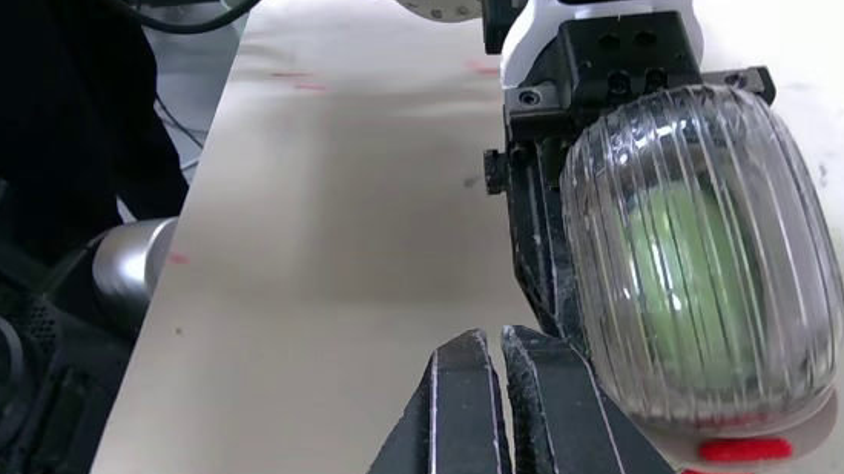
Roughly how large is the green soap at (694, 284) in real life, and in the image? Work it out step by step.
Real span ≈ 3.6 cm
Edge pixels: (666, 188), (724, 388)
Span in pixels = √((724 − 666)² + (388 − 188)²) = 208 px
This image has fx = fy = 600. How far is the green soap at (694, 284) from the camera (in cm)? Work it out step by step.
Depth = focal length × real span ÷ span in pixels = 600 × 3.6 ÷ 208 = 10.4 cm
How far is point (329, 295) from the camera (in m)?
0.222
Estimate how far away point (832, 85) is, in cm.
27.2
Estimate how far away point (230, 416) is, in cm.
19.9
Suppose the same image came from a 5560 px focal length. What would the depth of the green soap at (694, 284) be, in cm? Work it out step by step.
Depth = focal length × real span ÷ span in pixels = 5560 × 3.6 ÷ 208 = 96.2 cm
